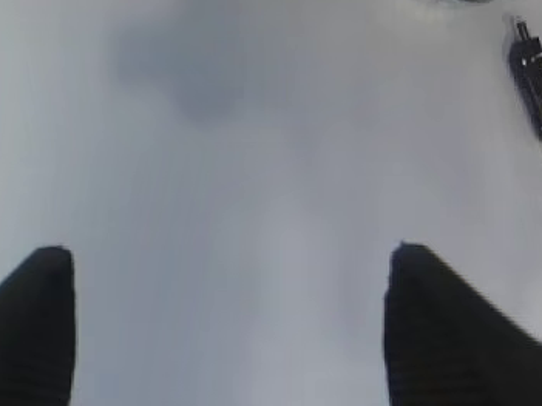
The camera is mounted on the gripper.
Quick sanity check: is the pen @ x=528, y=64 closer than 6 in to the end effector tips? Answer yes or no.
no
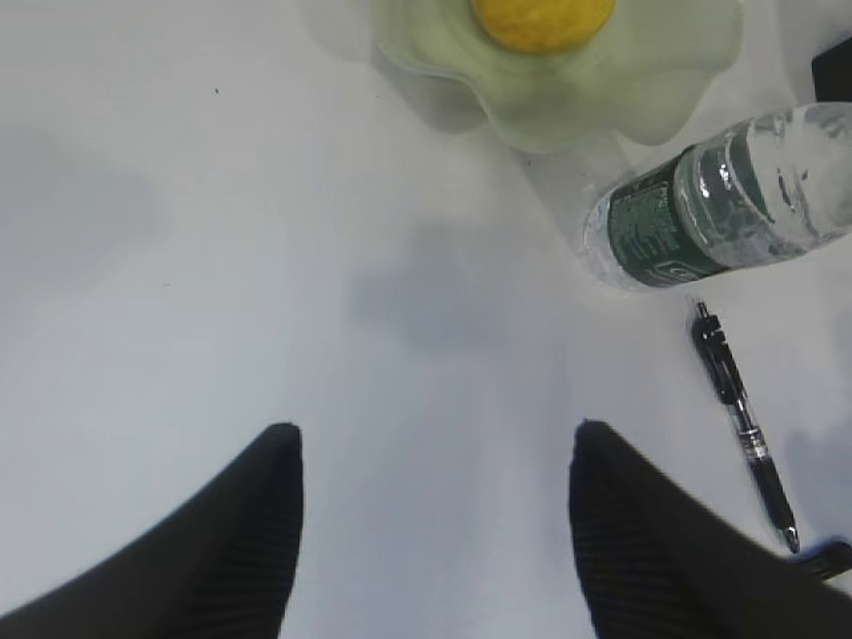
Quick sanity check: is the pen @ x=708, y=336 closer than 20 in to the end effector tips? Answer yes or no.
yes
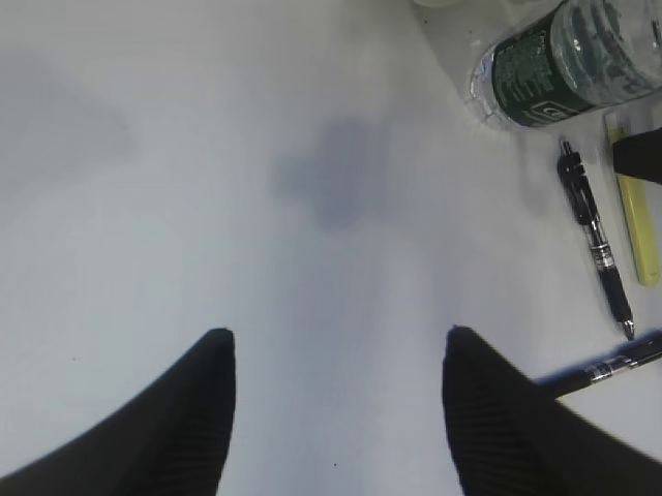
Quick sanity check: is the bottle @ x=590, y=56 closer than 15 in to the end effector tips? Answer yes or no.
yes
